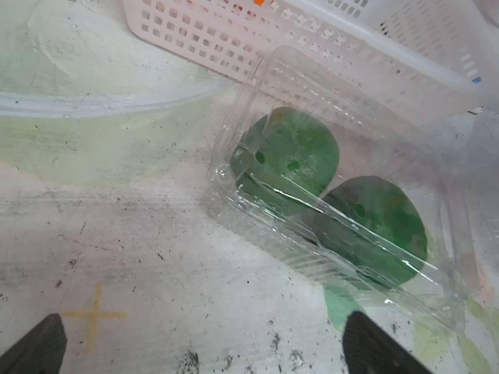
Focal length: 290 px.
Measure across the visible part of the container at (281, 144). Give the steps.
True span ≈ 26.5 cm
Edge pixels: (228, 115), (476, 274)
Span in pixels = √((476 - 228)² + (274 - 115)²) = 295 px
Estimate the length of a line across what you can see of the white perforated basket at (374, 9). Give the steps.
True span ≈ 32.1 cm
Edge pixels: (128, 23), (484, 23)
Span in pixels = 484 - 128 = 356 px
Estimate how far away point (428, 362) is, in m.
0.206
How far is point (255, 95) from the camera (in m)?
0.268
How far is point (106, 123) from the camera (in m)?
0.207
